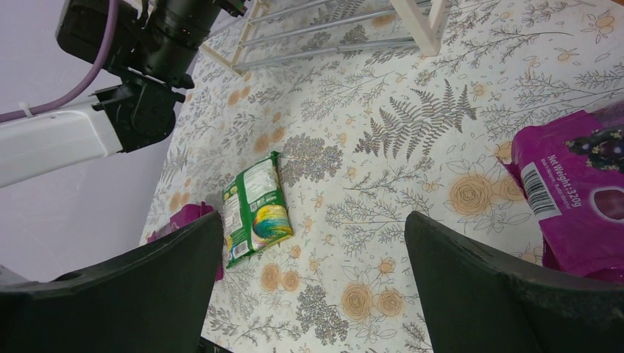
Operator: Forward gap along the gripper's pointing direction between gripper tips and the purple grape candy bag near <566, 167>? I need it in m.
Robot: 0.066
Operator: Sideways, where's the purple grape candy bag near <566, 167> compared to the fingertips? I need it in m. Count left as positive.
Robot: -0.175
